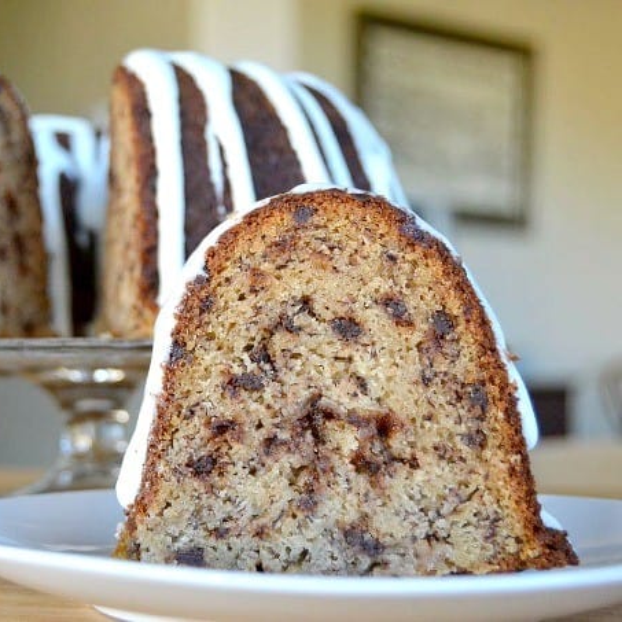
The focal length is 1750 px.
Judging by eye, the cut bundt cake @ (x=331, y=404) is 36.9cm from the camera.
Between point (x=234, y=132) and point (x=229, y=438), the one that lies farther from the camera is point (x=234, y=132).
The segment joining point (x=420, y=492) and the cut bundt cake @ (x=331, y=404) has a length of 2.6cm.
The z-distance from the camera to point (x=327, y=238) is 37.6cm.
The distance from point (x=234, y=132) to point (x=229, y=438) is 19.4cm.
The camera is separated from point (x=420, y=492) by 36.4cm.
